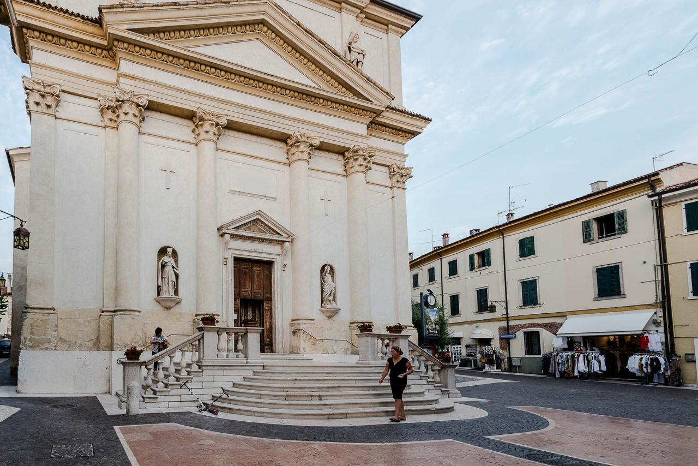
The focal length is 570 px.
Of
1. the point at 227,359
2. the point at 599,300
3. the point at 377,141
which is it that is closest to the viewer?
the point at 227,359

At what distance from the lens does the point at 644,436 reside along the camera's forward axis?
10.4m

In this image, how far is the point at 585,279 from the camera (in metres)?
30.2

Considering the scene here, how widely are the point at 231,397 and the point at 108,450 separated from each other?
4.92 meters

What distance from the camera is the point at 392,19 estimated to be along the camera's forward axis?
25797 millimetres

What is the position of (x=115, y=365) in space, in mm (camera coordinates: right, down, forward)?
(-6357, 3612, 15461)

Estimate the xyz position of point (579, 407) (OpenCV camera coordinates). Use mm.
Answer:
(6287, 4754, 15508)

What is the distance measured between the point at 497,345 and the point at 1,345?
34032mm

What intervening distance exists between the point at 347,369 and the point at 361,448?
22.1 ft

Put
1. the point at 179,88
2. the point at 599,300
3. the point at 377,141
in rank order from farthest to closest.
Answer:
1. the point at 599,300
2. the point at 377,141
3. the point at 179,88

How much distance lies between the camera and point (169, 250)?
17719 millimetres

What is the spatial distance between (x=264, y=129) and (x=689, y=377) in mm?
20451

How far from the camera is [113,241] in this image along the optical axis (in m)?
16.8

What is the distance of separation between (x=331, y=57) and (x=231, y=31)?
3.79 meters

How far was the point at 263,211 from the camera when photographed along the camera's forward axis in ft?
65.5

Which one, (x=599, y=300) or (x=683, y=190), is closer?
(x=683, y=190)

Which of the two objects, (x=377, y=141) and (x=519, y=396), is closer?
(x=519, y=396)

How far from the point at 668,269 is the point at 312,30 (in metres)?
18.7

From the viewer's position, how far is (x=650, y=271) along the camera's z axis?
86.1 feet

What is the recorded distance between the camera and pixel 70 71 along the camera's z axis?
1691 centimetres

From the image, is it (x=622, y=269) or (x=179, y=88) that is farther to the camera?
(x=622, y=269)

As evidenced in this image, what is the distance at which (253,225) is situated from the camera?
1961cm

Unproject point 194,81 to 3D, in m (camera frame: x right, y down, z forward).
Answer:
(-5.08, -5.01, 18.75)
